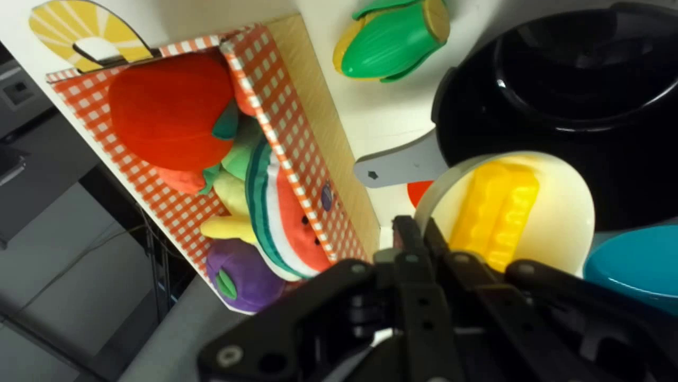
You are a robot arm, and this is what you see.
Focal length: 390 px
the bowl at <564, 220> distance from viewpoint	17cm
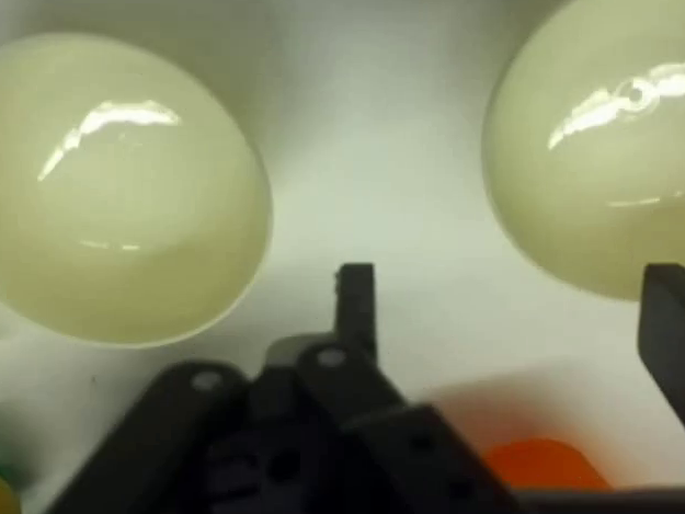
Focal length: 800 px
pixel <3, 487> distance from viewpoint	28cm
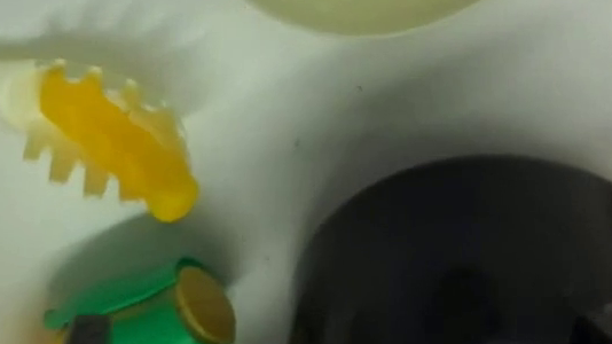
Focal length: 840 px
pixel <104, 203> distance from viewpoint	26cm
